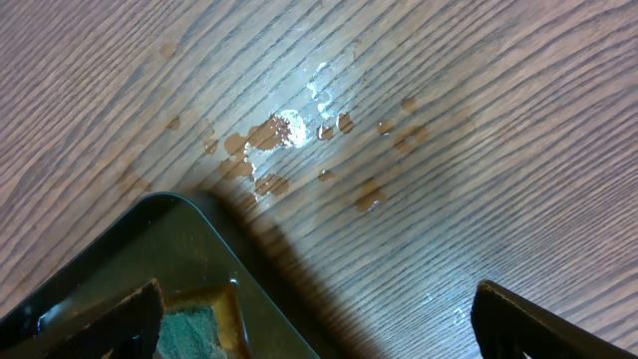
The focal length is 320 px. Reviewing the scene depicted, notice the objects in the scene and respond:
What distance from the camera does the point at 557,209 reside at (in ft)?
0.644

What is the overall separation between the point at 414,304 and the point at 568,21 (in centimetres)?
19.1

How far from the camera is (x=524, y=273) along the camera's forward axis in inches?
8.05

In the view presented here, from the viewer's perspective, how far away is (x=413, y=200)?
20.3 cm

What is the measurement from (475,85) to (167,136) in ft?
0.633

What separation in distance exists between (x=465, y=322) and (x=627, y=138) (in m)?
0.147

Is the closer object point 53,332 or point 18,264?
point 53,332

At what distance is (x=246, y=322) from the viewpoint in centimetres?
22.3

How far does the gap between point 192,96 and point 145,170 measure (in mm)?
60

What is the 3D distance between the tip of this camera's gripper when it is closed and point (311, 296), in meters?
0.133

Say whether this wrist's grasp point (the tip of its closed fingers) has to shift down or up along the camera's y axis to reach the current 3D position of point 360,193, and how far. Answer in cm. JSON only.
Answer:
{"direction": "up", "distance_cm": 2.5}

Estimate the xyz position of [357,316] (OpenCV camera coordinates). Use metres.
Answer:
(0.028, 0.094, 0.219)

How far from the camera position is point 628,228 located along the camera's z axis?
0.639 ft

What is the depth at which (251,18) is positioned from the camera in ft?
0.636

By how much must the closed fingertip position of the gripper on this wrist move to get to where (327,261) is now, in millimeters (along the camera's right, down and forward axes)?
(8, 20, 120)

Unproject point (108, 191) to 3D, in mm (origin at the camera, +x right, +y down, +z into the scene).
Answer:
(-142, 9, 220)

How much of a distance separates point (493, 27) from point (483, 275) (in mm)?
151

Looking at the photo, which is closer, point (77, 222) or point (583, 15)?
point (583, 15)

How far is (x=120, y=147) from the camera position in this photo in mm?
214

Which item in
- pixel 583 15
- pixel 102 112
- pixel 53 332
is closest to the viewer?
pixel 53 332

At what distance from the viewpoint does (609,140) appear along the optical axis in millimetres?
187

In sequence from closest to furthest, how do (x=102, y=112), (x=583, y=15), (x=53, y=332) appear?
(x=53, y=332)
(x=583, y=15)
(x=102, y=112)

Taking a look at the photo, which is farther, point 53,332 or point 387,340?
point 387,340

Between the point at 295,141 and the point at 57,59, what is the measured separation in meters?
0.164

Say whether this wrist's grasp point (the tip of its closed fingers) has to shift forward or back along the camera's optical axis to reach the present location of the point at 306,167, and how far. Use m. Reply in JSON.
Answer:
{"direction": "forward", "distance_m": 0.111}

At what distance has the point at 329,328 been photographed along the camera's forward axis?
0.730 ft

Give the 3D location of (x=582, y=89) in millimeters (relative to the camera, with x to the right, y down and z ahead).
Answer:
(154, -51, 185)
